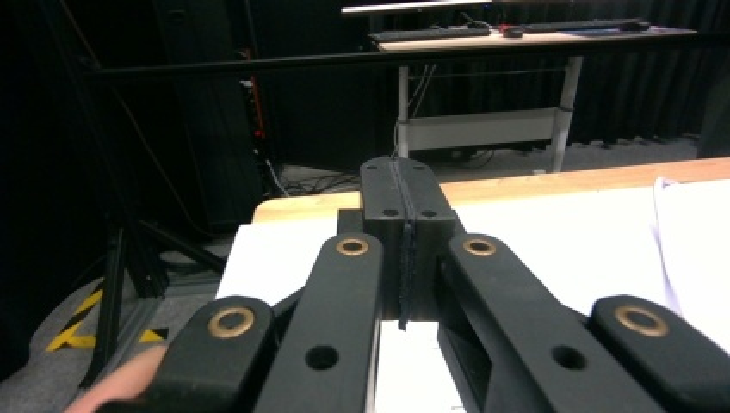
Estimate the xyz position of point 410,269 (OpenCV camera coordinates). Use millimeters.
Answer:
(11, 15, 89)

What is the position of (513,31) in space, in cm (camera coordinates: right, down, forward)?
(52.0, -60.1, 127.7)

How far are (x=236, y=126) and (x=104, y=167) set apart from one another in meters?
0.465

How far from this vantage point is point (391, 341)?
0.211 meters

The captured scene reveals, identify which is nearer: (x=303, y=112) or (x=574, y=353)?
(x=574, y=353)

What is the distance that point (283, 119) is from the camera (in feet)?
6.195

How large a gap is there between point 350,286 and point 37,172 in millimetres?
1415

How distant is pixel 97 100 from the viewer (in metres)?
1.011

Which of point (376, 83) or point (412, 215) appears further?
point (376, 83)

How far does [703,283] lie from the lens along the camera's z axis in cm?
28.6

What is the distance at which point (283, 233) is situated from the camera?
38.3 centimetres

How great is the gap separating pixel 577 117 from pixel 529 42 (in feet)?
4.709

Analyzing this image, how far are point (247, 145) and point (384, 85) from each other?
0.749m

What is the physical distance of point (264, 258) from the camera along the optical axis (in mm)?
343

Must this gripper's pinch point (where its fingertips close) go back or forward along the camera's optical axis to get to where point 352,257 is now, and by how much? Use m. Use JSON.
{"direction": "back", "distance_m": 0.038}

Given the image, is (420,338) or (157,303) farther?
(157,303)

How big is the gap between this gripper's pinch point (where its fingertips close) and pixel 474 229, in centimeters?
27.8

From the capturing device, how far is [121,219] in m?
1.142

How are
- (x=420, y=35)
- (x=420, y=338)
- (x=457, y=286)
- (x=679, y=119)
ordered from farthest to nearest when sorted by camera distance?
(x=679, y=119)
(x=420, y=35)
(x=420, y=338)
(x=457, y=286)

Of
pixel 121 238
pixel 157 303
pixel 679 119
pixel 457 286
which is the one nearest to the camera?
pixel 457 286

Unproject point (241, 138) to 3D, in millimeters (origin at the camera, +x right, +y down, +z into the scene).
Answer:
(-460, -255, 1411)

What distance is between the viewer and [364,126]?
5.989 ft

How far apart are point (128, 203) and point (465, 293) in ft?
4.272

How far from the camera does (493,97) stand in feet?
6.653

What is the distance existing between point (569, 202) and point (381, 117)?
1.526 metres

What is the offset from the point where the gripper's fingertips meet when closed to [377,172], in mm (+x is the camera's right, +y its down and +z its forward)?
(-6, -17, 2)

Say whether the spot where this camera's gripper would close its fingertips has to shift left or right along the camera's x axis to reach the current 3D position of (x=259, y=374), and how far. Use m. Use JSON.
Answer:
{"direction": "left", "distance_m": 0.026}
